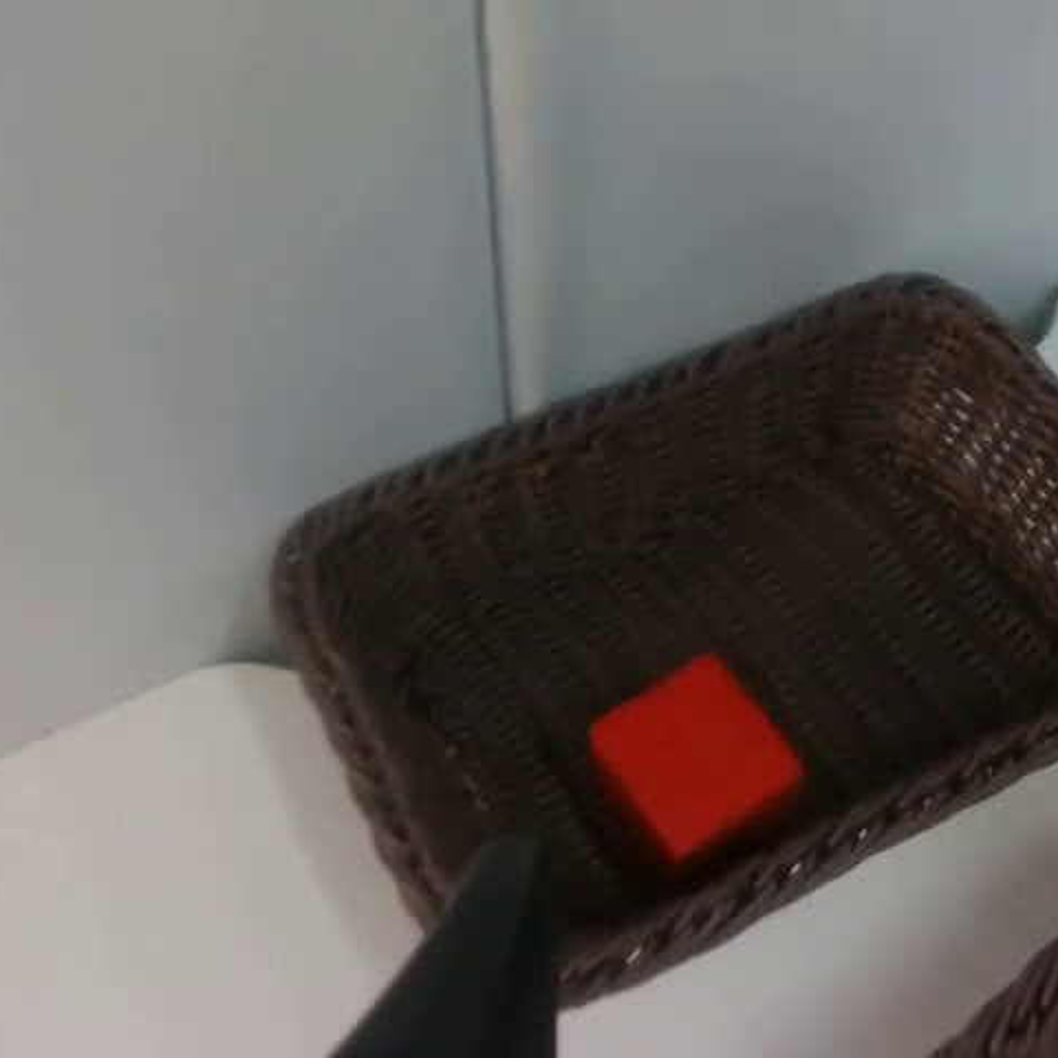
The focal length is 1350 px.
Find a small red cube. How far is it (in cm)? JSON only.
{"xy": [691, 754], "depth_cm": 42.0}
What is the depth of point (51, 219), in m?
0.320
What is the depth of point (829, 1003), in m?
0.443
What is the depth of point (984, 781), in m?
0.416
